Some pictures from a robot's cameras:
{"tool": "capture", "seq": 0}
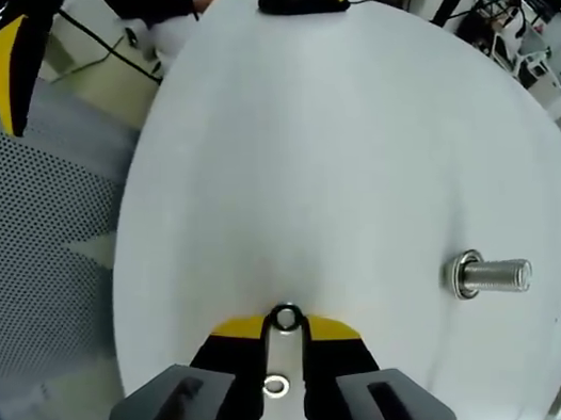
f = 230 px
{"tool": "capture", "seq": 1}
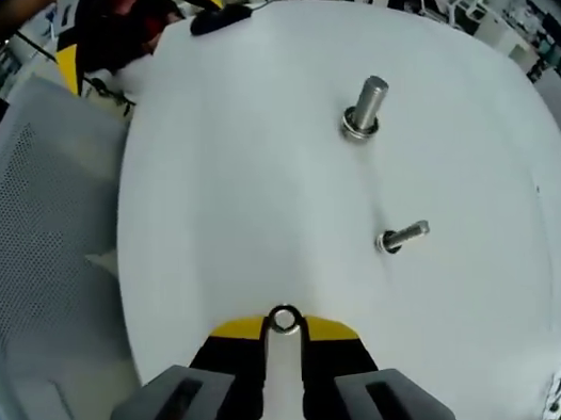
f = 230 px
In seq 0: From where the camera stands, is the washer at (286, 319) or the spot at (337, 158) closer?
The washer at (286, 319)

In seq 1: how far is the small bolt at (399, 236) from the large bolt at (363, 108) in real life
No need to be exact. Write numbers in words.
Ten centimetres

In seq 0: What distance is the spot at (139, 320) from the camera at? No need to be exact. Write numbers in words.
Eleven centimetres

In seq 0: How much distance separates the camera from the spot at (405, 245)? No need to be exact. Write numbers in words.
Thirteen centimetres

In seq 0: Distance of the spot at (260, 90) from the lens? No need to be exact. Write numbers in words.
Fifteen centimetres

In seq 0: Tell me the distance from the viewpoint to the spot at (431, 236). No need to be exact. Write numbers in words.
Thirteen centimetres

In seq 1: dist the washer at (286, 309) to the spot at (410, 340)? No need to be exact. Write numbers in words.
Twelve centimetres

